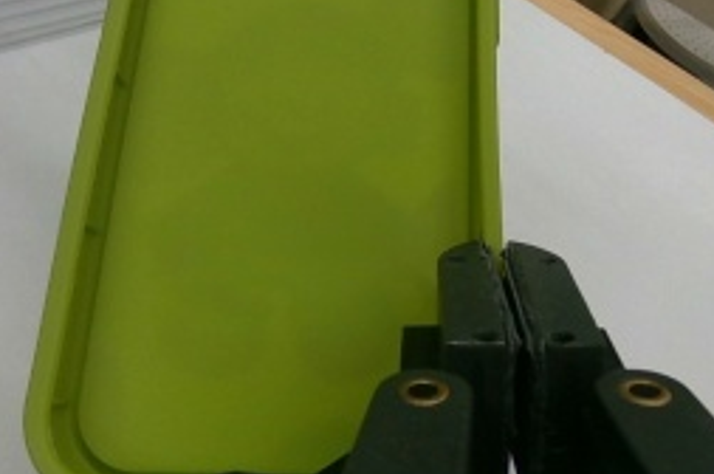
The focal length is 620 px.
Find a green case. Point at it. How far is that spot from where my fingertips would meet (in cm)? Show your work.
Where the fingertips would meet: at (490, 292), depth: about 11.2 cm
Green case: at (283, 179), depth: about 10.0 cm
Forward = object depth - fingertip depth = 10.0 - 11.2 = -1.2 cm
Right of the fingertips: about -3.5 cm
Down from the fingertips: about -1.9 cm
Distance = sqrt(forward^2 + right^2 + down^2) = sqrt((-1.2)^2 + (-3.5)^2 + (-1.9)^2) = 4.2 cm
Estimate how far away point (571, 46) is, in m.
0.406
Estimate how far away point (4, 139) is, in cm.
22.5
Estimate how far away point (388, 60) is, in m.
0.109
